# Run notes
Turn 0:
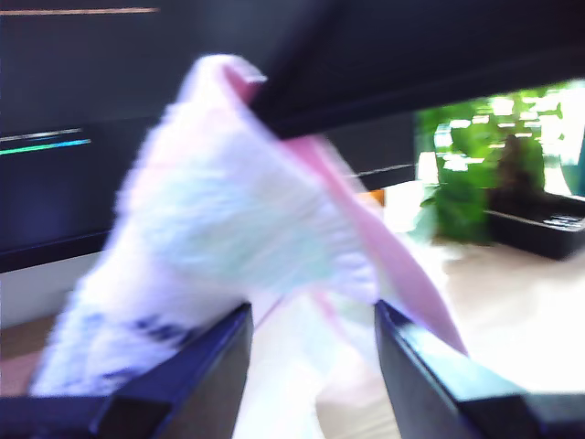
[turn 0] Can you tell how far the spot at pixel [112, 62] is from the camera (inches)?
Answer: 12.7 inches
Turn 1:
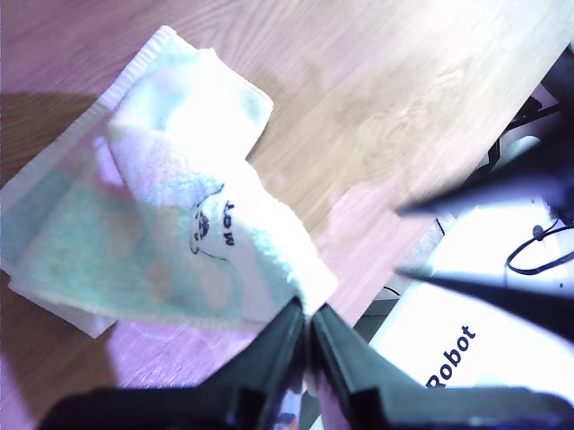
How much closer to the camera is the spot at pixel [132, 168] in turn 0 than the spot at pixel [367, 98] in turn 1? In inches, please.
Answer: 3.0 inches
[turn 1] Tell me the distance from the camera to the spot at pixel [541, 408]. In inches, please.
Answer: 2.1 inches
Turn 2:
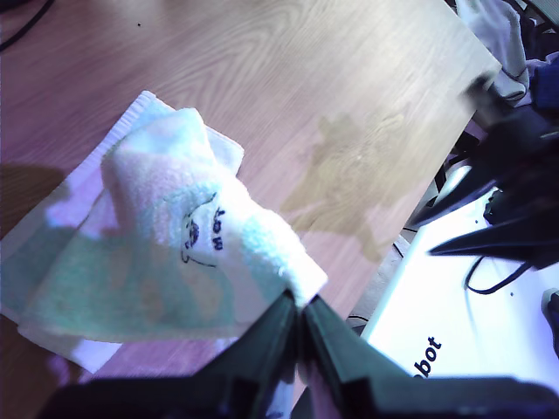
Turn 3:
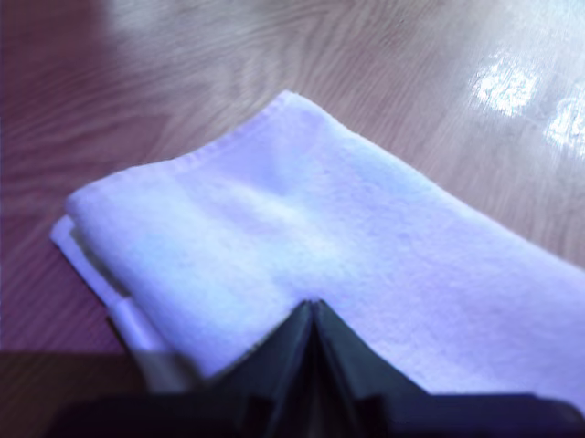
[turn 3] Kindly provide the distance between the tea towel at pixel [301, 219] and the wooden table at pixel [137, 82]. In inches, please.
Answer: 4.7 inches
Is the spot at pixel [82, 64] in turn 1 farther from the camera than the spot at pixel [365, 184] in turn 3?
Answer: Yes
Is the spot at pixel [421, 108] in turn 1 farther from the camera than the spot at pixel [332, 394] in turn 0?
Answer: Yes
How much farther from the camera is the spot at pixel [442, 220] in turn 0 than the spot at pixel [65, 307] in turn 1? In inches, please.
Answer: 10.7 inches
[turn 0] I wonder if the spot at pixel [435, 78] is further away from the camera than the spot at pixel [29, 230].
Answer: No
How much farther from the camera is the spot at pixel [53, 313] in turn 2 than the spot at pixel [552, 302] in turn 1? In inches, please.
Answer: 5.6 inches
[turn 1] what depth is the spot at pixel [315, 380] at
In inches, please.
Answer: 4.6 inches
